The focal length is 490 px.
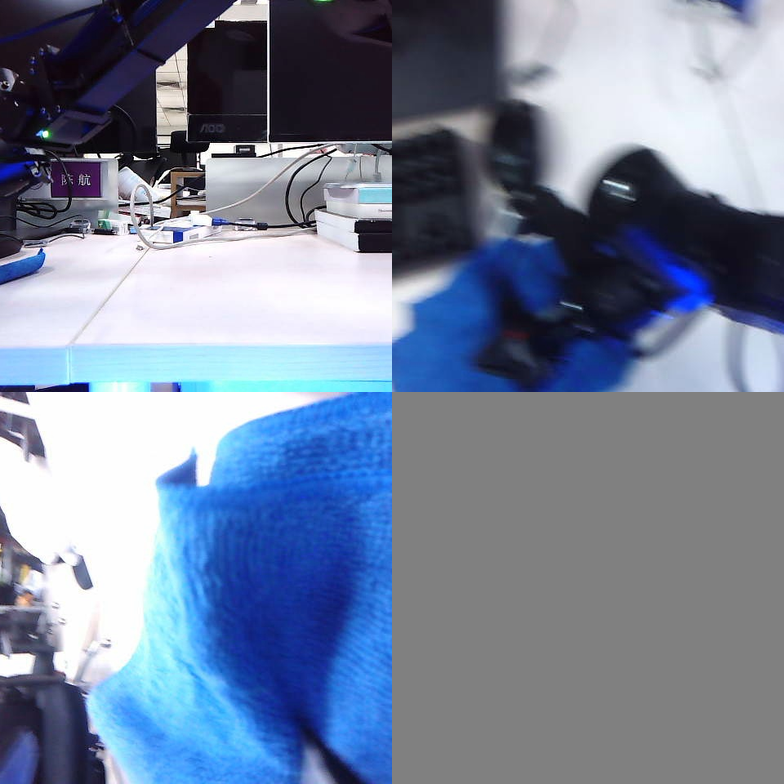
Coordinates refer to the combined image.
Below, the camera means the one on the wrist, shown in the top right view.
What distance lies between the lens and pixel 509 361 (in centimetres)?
33.6

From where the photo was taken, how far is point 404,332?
1.552 ft

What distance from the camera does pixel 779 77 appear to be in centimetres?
51.8

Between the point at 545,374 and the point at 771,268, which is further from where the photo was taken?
the point at 545,374

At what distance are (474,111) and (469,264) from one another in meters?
0.182

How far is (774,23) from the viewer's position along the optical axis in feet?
1.784

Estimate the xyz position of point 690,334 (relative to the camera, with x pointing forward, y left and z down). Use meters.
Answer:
(0.432, -0.093, 0.125)

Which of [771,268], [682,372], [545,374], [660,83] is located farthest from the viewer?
[660,83]

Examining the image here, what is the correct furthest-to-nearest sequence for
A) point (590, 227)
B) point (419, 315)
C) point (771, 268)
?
point (419, 315) → point (590, 227) → point (771, 268)

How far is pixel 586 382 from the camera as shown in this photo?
0.415m

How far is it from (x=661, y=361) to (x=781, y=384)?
0.339 feet

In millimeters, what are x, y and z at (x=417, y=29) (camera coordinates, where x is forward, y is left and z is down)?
(599, 199, -195)

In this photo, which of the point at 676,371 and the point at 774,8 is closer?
the point at 676,371

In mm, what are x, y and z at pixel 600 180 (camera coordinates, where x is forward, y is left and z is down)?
(286, -7, -9)

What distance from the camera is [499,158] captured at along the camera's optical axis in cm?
49.4

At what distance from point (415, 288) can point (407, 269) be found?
0.023 metres

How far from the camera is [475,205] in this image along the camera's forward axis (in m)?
0.514

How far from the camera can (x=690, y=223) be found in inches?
10.42

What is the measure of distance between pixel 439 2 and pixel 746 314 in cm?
52.5

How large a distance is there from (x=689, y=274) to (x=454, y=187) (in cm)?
28.8

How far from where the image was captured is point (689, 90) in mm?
528

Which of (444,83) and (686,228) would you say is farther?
(444,83)

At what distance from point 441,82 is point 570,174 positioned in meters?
0.186
